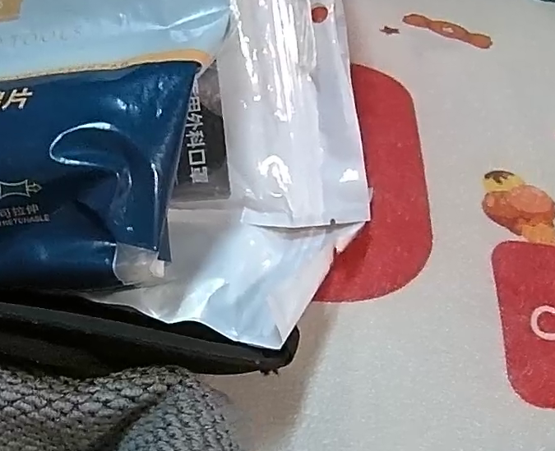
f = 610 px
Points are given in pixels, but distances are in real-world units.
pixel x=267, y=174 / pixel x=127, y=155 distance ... 5 cm.
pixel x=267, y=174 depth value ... 21 cm.
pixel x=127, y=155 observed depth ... 17 cm.
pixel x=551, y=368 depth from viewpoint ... 20 cm.
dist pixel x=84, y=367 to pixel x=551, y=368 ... 16 cm.
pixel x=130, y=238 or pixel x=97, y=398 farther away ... Pixel x=130, y=238.
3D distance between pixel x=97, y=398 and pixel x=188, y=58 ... 11 cm.
